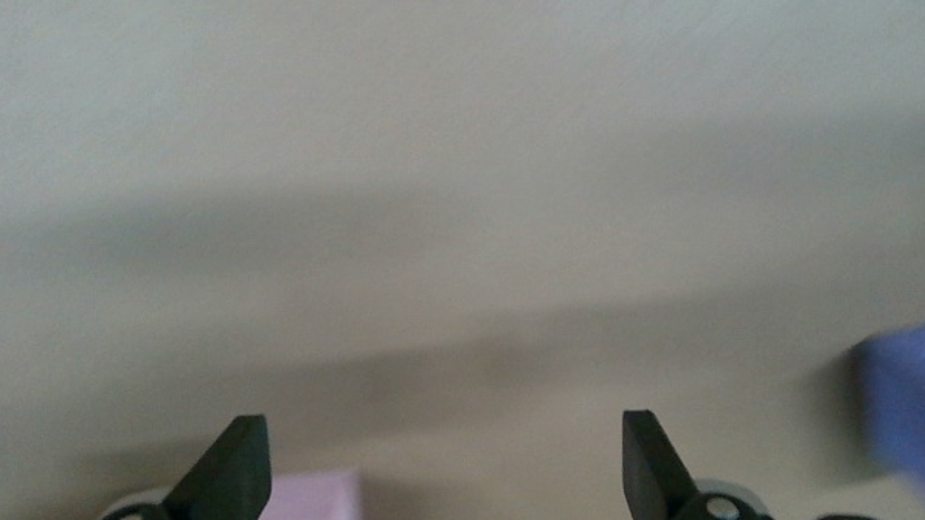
### whats the distance gripper tips -> the purple block located at [921, 373]
In centimeters, please. A rough figure will do. Format: JSON
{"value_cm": 19}

